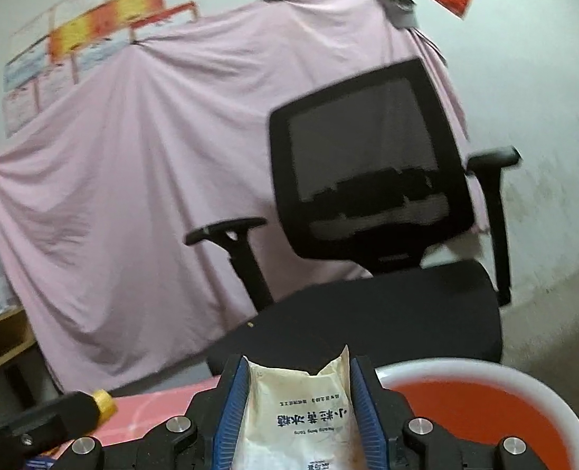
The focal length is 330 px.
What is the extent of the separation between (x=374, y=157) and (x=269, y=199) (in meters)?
0.424

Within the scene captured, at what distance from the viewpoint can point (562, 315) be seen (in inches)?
39.62

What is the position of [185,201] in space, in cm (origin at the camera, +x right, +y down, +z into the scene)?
(-33.2, -11.4, 100.6)

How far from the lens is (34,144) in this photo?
953 millimetres

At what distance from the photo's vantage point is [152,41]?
3.302 feet

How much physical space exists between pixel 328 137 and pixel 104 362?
3.538 ft

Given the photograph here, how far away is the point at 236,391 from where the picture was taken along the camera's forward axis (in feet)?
0.308

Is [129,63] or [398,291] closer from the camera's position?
[398,291]

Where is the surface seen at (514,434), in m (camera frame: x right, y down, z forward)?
(0.222, 0.185, 0.213)

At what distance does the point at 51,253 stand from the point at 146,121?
1.963 ft

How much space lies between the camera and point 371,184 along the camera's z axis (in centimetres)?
73.2

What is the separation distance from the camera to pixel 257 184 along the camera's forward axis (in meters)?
1.049

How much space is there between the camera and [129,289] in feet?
3.341

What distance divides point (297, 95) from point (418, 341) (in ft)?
3.126

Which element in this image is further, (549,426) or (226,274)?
(226,274)

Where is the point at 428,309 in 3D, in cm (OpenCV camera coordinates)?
(20.3, 10.4, 43.2)

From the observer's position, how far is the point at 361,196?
0.751m

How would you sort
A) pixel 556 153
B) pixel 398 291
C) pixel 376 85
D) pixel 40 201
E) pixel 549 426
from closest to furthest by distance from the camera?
pixel 549 426 < pixel 398 291 < pixel 376 85 < pixel 40 201 < pixel 556 153

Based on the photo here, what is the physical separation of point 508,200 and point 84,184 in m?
1.692

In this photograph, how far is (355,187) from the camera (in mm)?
753

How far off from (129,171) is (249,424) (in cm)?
110.4

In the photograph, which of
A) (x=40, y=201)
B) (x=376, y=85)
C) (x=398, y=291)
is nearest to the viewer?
(x=398, y=291)
